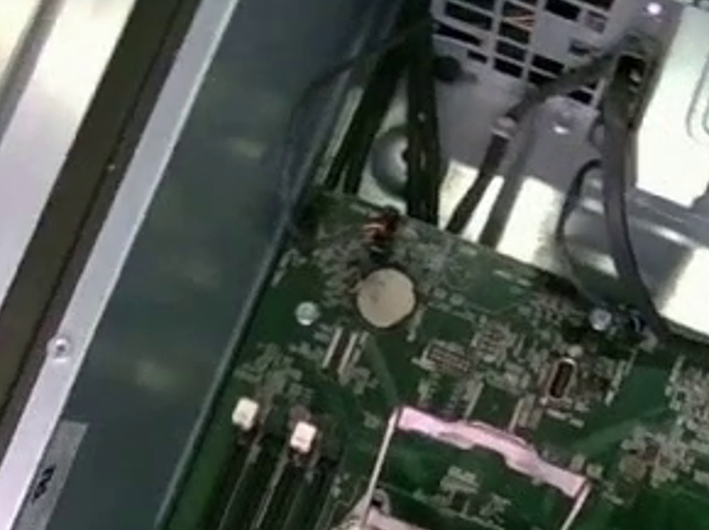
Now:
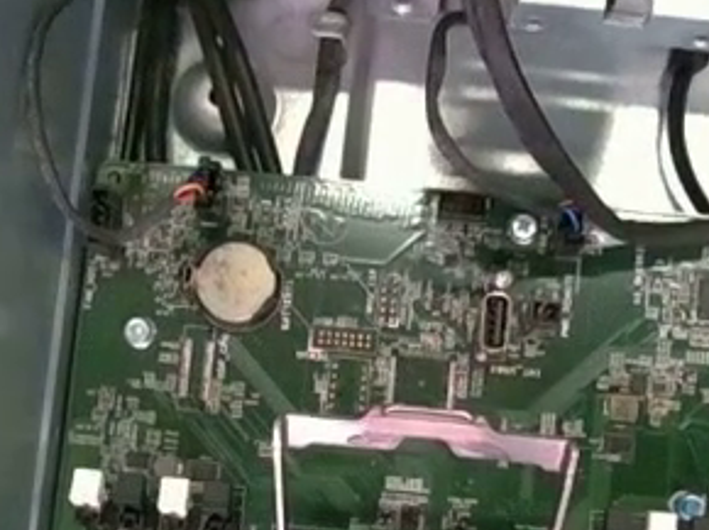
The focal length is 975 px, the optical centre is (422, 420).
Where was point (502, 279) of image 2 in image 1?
[574, 351]
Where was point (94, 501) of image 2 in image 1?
[247, 424]
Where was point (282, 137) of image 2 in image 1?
[445, 196]
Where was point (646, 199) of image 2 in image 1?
[698, 318]
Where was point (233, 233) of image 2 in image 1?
[393, 261]
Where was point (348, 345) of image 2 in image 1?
[451, 365]
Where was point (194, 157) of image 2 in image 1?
[378, 196]
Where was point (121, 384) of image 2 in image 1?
[283, 345]
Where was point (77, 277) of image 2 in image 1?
[274, 261]
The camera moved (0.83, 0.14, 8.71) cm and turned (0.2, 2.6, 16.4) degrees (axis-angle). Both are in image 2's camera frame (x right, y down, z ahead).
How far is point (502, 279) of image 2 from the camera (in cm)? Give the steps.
In image 1: (574, 351)
Lens distortion: small
Corrected for the turn = (574, 351) rotated by (-0.2, -2.6, -16.4) degrees = (505, 321)
Disparity in y = 321 − 279 = 42 px
Pixels from centre = 321 − 420 = -99 px
Depth = (focal length × move down − pixels from centre × move ahead) ÷ disparity = (975 × 0.14 − (-99) × 8.71) ÷ 42 = (136.5 − (-862.29)) ÷ 42 = 998.79 ÷ 42 = 23.8 cm
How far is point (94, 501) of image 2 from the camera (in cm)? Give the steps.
In image 1: (247, 424)
Lens distortion: small
Corrected for the turn = (247, 424) rotated by (-0.2, -2.6, -16.4) degrees = (210, 483)
Disparity in x = 210 − 94 = 116 px
Pixels from centre = 210 − 422 = -212 px
Depth = (focal length × move right − pixels from centre × move ahead) ÷ disparity = (975 × 0.83 − (-212) × 8.71) ÷ 116 = (809.25 − (-1846.52)) ÷ 116 = 2655.77 ÷ 116 = 22.9 cm
